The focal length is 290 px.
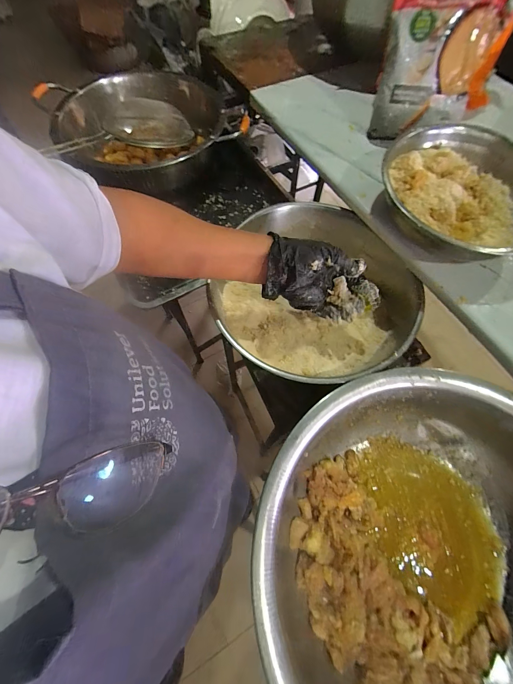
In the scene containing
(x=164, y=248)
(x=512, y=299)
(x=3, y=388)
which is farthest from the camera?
(x=512, y=299)

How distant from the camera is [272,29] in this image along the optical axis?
776 mm

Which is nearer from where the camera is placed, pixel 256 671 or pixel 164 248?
pixel 164 248

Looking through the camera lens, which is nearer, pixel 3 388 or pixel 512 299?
pixel 3 388

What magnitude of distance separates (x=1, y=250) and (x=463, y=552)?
1.880ft

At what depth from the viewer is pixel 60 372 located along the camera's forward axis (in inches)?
5.57

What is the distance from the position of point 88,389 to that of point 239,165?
26.76 inches

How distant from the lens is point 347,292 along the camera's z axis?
39.8cm

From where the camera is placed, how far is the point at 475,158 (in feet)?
1.472

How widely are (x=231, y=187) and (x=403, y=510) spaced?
720 millimetres

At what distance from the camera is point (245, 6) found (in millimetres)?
767

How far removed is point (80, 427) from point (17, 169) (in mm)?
171

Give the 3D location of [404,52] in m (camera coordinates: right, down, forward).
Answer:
(0.227, -0.445, 0.439)

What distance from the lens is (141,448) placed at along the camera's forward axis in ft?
0.562

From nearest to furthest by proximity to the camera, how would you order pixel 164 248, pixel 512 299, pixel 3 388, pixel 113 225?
pixel 3 388 < pixel 113 225 < pixel 164 248 < pixel 512 299

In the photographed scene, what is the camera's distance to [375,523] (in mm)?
393

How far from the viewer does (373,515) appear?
398 mm

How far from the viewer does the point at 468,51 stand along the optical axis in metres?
0.447

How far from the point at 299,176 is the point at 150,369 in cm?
206.2

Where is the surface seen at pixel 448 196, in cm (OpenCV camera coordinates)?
(26.2, -19.8, 38.9)

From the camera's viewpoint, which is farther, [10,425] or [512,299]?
[512,299]

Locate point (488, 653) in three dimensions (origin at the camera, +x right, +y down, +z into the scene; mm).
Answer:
(271, 364, 333)

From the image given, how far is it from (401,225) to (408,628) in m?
0.519
